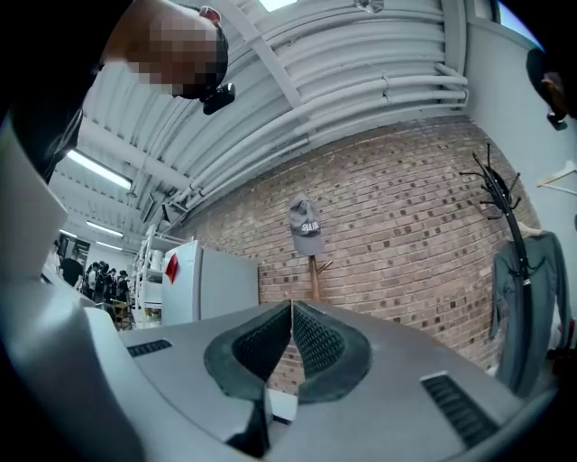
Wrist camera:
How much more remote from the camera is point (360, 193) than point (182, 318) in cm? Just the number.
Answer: 41
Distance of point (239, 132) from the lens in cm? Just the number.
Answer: 133
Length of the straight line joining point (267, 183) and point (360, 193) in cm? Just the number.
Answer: 97
